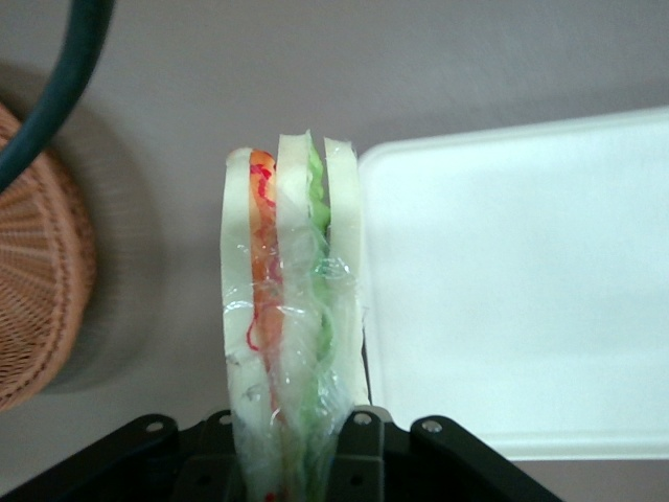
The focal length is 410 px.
**Where along the depth axis is the sandwich at [294, 315], counting from the camera? In inches, please.**
4.3

**How far does the camera sit from the spot at [504, 127]? In inches, please.**
11.2

**How far is the basket at [42, 294] from where the picture was taken? In inches, please.**
13.6

**Distance of the spot at [333, 86] from the lens? In inches, please.**
11.5

**What distance is the tray at [523, 283] from the camera at? In inches, please.**
12.1

**Next: the spot at [647, 207] or the spot at [362, 441], which is closer to the camera?**
spot at [362, 441]

**From where this photo was taken, how far away is the spot at [352, 115]? In inches, please.**
11.7

